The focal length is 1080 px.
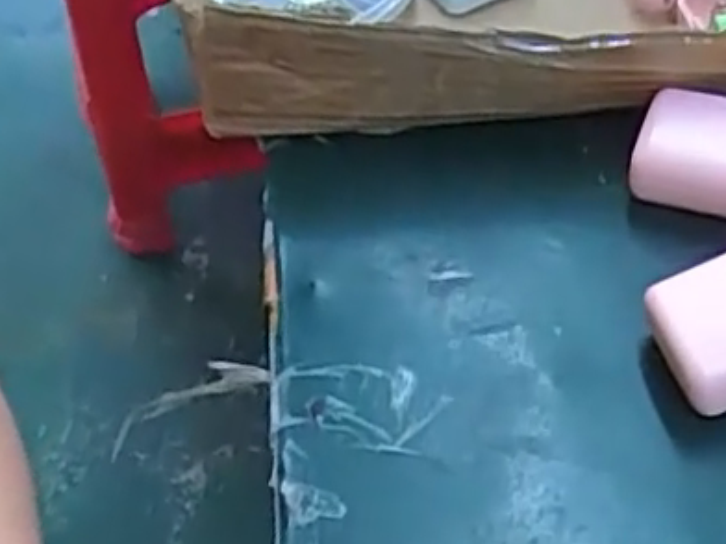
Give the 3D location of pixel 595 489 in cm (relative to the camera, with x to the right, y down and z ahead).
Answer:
(7.0, 6.5, 32.1)

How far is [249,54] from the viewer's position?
15.22 inches

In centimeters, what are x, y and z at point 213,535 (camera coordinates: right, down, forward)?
(-14.5, 25.9, 108.5)

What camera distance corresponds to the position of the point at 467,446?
1.081 ft

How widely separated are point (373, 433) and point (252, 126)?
0.451 ft

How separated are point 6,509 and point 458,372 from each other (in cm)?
13.9

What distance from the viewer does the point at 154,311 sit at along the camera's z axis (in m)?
1.283

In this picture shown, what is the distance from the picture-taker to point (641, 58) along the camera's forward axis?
372 millimetres

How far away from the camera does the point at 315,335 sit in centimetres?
35.6

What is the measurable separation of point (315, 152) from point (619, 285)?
0.129 metres

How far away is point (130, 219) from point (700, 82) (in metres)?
0.990

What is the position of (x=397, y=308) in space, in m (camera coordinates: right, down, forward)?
(0.012, 0.012, 0.364)

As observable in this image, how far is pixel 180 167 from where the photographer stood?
4.218ft

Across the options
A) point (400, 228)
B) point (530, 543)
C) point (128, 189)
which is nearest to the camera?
point (530, 543)

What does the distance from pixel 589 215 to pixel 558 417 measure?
0.285ft

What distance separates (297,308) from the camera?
36.3 cm

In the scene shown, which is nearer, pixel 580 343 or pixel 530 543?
pixel 530 543

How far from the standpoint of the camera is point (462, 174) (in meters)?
0.406

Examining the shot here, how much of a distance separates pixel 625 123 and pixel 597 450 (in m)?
0.138

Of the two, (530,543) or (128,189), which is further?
(128,189)

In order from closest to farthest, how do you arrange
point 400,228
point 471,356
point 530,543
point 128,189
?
1. point 530,543
2. point 471,356
3. point 400,228
4. point 128,189

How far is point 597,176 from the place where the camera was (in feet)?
1.300

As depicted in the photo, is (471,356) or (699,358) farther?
(471,356)
